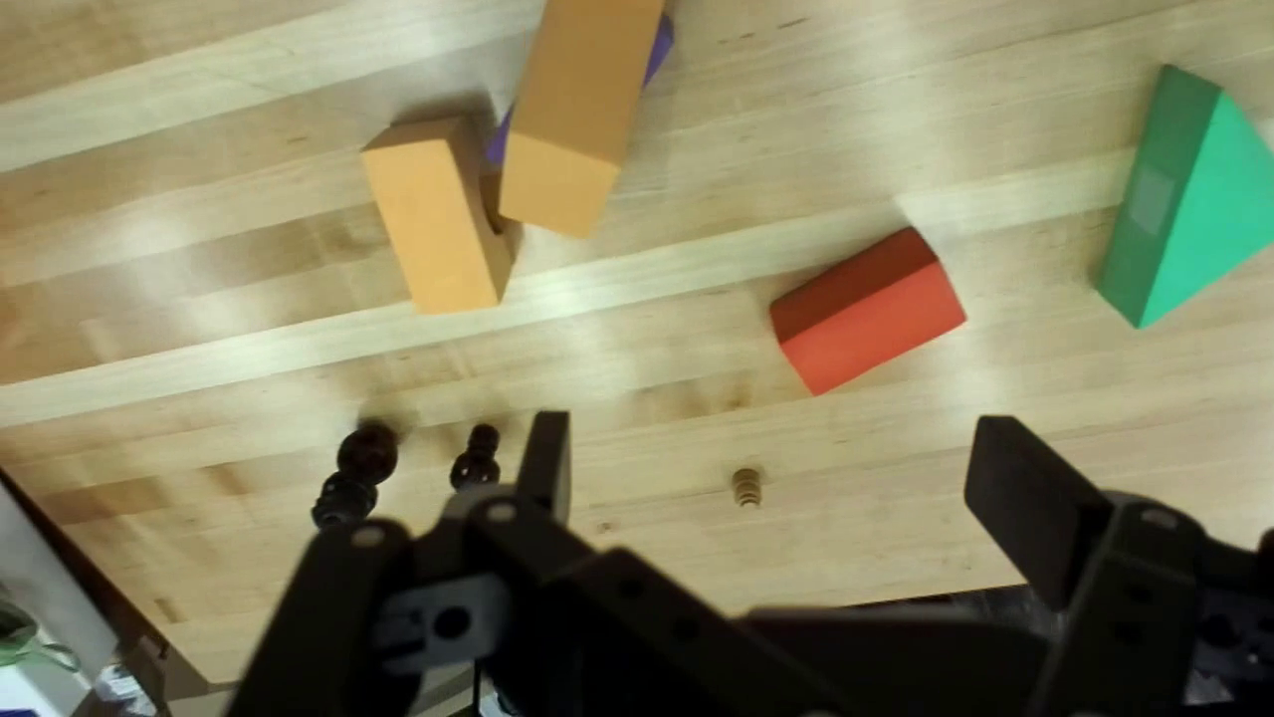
> How much jaw opening does the red block at (x=869, y=314) require?
About 0.051 meters, judging by the image.
> Measure the table at (x=200, y=279) to the red block at (x=869, y=314), straight line.
Close to 0.323 meters.
> Estimate how far from the lens the red block at (x=869, y=314) is.
Roughly 0.317 meters from the viewpoint.
> How long is the red block at (x=869, y=314) at its longest point?
Roughly 0.075 meters at its longest.
